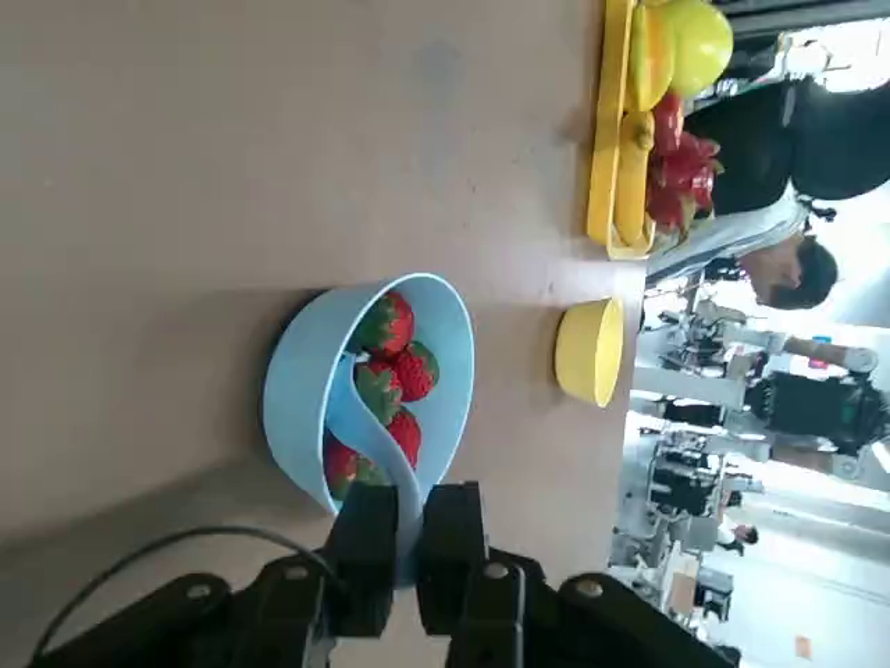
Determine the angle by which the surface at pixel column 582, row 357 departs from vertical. ~14 degrees
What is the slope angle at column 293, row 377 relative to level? ~77 degrees
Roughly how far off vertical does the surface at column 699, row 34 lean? ~50 degrees
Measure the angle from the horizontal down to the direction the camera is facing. ~30 degrees
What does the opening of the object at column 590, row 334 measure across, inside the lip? ~10.9 cm
